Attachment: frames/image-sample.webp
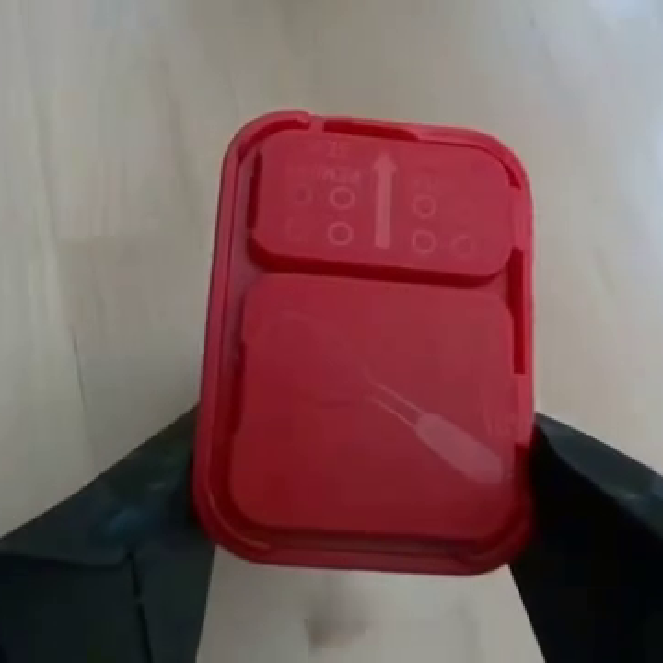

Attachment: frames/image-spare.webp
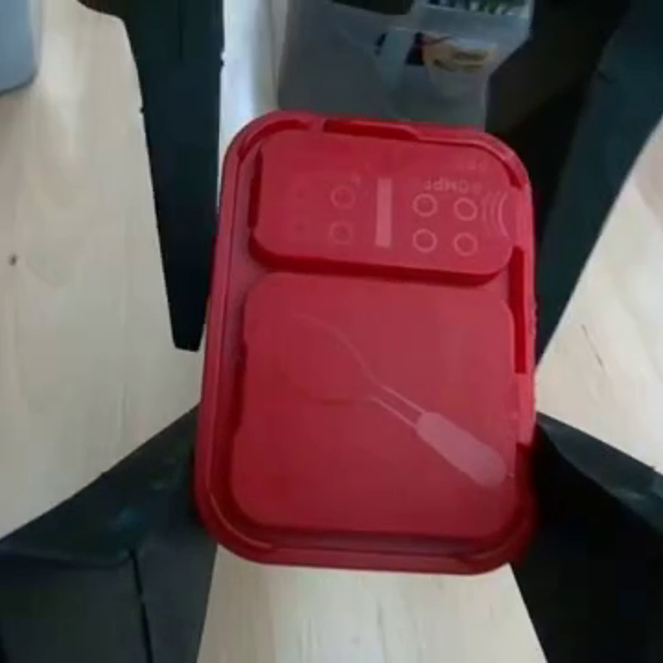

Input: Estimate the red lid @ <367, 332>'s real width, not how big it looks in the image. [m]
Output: My estimate is 0.045 metres.
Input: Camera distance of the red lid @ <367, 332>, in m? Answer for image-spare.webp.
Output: Close to 0.080 metres.
